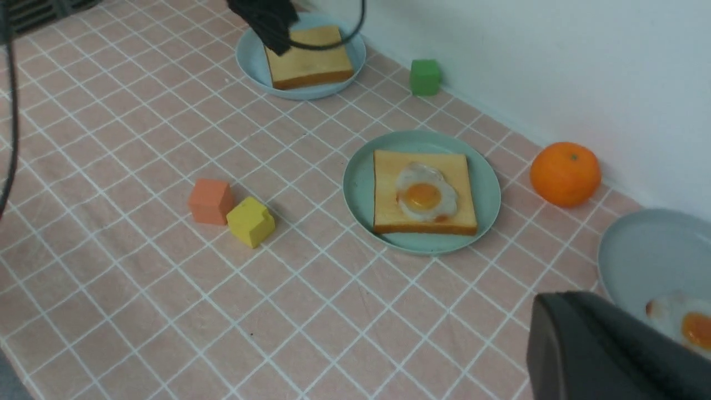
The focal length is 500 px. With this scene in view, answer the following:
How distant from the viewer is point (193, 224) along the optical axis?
0.57m

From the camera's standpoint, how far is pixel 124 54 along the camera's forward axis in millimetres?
748

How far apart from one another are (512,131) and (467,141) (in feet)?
0.23

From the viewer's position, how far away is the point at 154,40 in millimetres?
773

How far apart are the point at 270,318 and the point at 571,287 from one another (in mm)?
319

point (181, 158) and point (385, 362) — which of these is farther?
point (181, 158)

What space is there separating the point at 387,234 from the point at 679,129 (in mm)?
333

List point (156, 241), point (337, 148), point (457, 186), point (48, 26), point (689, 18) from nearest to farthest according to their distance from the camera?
1. point (689, 18)
2. point (156, 241)
3. point (457, 186)
4. point (337, 148)
5. point (48, 26)

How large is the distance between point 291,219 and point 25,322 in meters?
0.28

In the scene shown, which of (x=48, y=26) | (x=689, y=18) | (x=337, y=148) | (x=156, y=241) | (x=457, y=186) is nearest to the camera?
(x=689, y=18)

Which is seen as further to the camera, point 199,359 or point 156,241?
point 156,241

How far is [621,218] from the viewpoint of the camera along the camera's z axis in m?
0.58

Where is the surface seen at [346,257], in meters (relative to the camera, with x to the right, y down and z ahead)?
(-0.022, 0.053, 0.552)

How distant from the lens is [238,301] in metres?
0.52

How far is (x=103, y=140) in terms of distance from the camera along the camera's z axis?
641mm

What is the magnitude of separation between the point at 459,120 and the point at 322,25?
0.28m

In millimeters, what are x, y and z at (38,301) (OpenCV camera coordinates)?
(-328, 92, 505)

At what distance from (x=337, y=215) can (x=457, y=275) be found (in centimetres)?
15.4

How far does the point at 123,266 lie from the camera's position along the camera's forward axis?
533mm

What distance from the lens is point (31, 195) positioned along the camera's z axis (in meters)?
0.58

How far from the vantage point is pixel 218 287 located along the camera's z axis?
52.3 cm

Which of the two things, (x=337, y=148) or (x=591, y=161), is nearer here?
(x=591, y=161)

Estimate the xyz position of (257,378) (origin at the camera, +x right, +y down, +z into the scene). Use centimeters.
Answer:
(-10.1, 15.7, 46.9)
